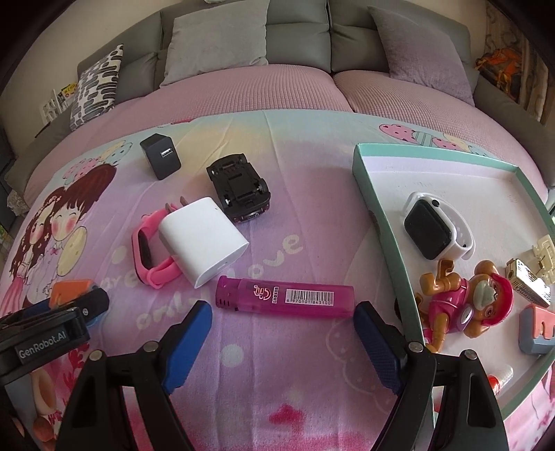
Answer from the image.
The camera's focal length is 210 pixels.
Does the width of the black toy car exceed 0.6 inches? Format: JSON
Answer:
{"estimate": true}
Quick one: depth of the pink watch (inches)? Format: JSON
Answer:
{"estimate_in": 5}
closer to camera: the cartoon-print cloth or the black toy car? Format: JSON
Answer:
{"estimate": "cartoon-print cloth"}
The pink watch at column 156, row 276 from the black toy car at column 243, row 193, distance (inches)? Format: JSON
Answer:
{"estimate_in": 3}
